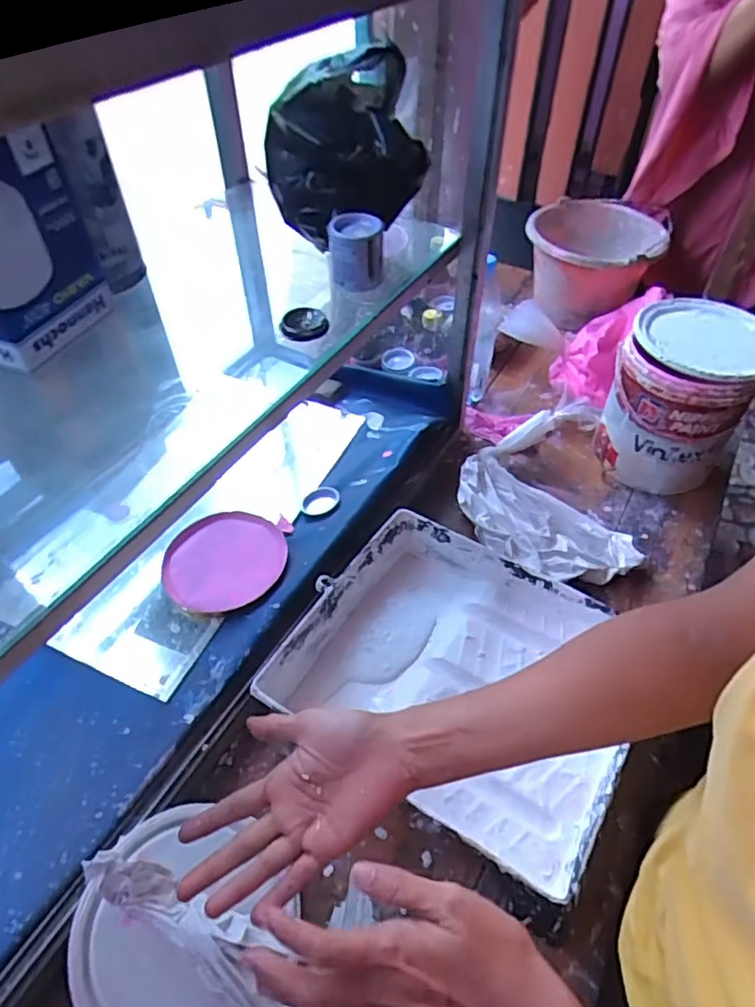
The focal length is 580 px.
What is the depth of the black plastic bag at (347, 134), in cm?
59.6
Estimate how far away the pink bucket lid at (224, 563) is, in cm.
72.6
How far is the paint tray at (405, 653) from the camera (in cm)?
63.5
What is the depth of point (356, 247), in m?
0.588
